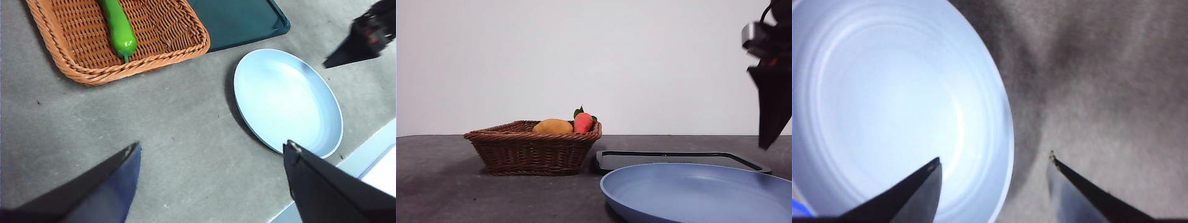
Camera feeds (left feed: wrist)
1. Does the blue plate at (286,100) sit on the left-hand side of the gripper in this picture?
No.
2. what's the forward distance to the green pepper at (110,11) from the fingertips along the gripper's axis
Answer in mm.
289 millimeters more.
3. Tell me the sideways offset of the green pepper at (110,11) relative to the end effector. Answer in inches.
Just about 5.3 inches to the left.
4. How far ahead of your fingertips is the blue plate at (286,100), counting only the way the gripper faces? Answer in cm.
It's 34.3 centimeters.
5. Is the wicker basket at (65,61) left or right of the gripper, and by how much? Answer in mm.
150 millimeters to the left, more or less.
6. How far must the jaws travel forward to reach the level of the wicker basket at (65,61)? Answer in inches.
Around 7.0 inches forward.
